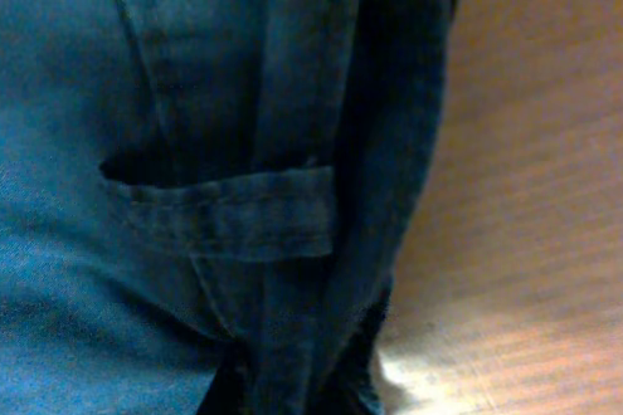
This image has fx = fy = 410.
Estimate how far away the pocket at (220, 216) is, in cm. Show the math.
Real size ≈ 4.5 cm
Edge pixels: (123, 219), (335, 213)
Apparent size = √((335 − 123)² + (219 − 213)²) = 212 px
Distance from the camera = focal length × real size / apparent size = 410 × 4.5 / 212 = 8.7 cm
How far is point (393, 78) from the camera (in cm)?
7.4
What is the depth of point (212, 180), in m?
0.084
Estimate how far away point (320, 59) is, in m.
0.073
